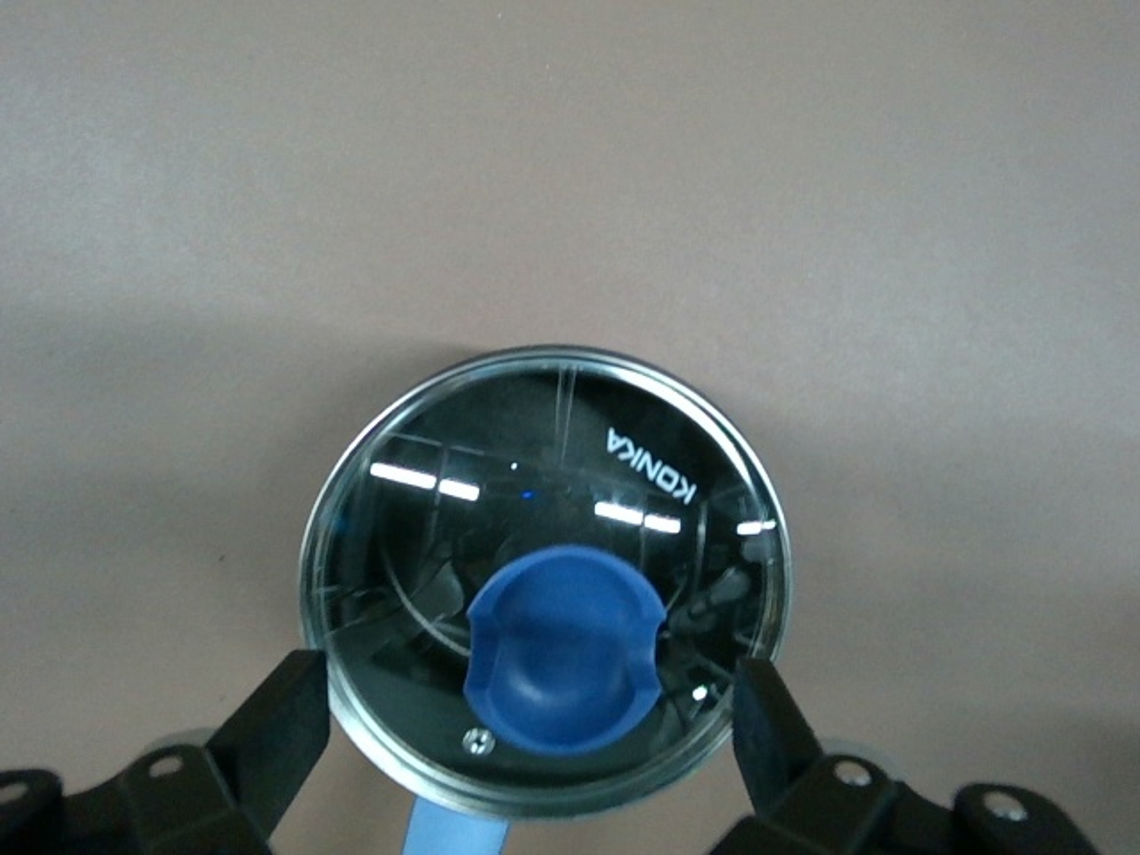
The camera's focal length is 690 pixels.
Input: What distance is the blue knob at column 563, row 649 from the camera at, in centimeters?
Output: Looks like 18.4 centimeters.
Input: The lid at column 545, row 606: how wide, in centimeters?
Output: About 16.3 centimeters, judging by the image.
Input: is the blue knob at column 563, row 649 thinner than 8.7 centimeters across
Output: yes
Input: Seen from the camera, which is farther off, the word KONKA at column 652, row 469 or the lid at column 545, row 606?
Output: My answer is the word KONKA.
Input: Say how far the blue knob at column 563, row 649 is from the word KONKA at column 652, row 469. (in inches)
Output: It's about 2.9 inches.
